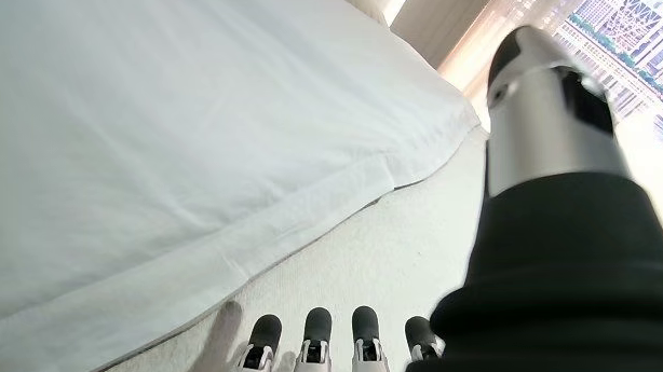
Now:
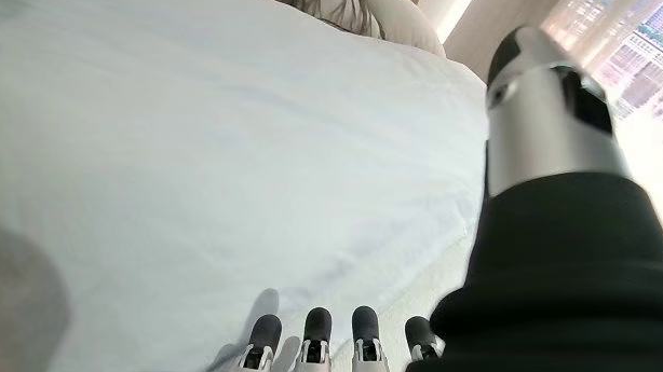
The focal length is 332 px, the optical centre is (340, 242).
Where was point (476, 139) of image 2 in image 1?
[408, 103]
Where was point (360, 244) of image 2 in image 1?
[275, 181]
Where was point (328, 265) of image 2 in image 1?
[239, 198]
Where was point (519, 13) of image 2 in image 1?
out of view
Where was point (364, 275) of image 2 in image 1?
[277, 210]
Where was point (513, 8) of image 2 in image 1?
out of view
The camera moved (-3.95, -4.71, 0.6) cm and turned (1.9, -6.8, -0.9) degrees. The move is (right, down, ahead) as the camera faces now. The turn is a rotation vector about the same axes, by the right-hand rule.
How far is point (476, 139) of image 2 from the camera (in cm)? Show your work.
Same point in image 1: (408, 103)
Lens distortion: small
Corrected for the turn = (408, 103) rotated by (-1.9, 6.8, 0.9) degrees = (451, 113)
Parallax in y = 113 − 139 = -26 px
Pixels from centre = 113 − 242 = -129 px
Depth = (focal length × move down − pixels from centre × move ahead) / parallax = (332 × (-4.71) − (-129) × 0.6) / (-26) = (-1563.72 − (-77.4)) / (-26) = -1486.32 / (-26) = 57.2 cm
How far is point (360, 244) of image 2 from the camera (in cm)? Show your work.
Same point in image 1: (275, 181)
Lens distortion: small
Corrected for the turn = (275, 181) rotated by (-1.9, 6.8, 0.9) degrees = (316, 193)
Parallax in y = 193 − 244 = -51 px
Pixels from centre = 193 − 242 = -49 px
Depth = (focal length × move down − pixels from centre × move ahead) / parallax = (332 × (-4.71) − (-49) × 0.6) / (-51) = (-1563.72 − (-29.4)) / (-51) = -1534.32 / (-51) = 30.1 cm
